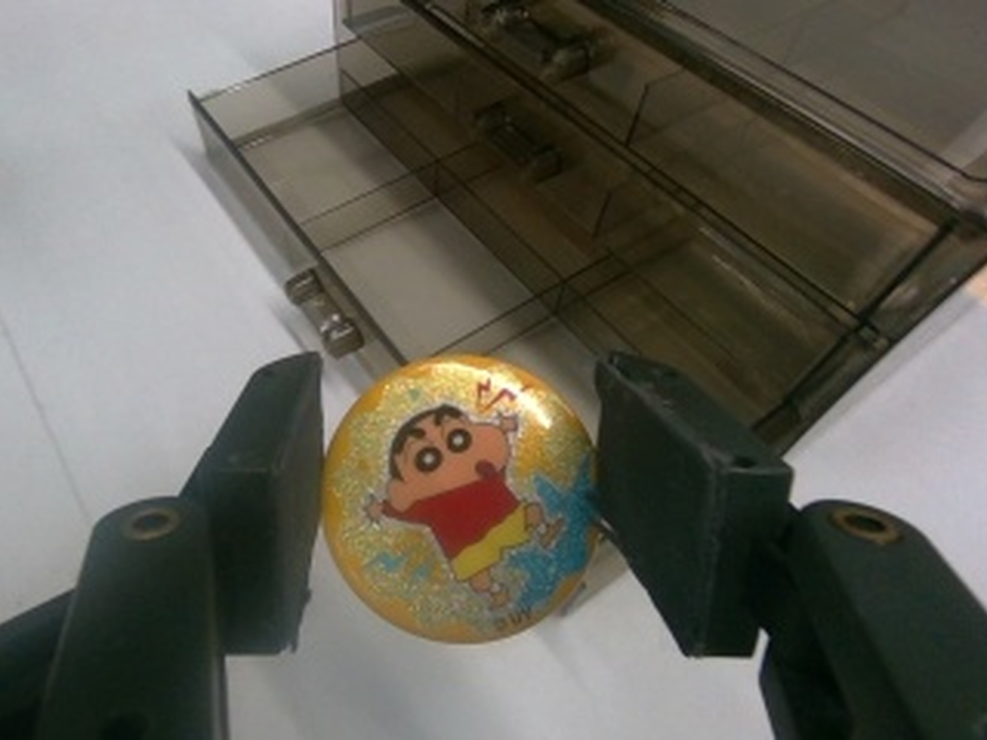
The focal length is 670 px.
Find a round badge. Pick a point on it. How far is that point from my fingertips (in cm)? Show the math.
Where the fingertips would meet: pixel (455, 408), depth ≈ 11.2 cm
Round badge: pixel (461, 454), depth ≈ 8.7 cm
Forward = object depth - fingertip depth = 8.7 - 11.2 = -2.5 cm
Right of the fingertips ≈ -0.1 cm
Down from the fingertips ≈ 0.5 cm
Total distance = sqrt(forward^2 + right^2 + down^2) = sqrt((-2.5)^2 + (-0.1)^2 + 0.5^2) = 2.6 cm
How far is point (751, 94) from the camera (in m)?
0.15
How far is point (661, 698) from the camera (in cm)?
16.9
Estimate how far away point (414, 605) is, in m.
0.09
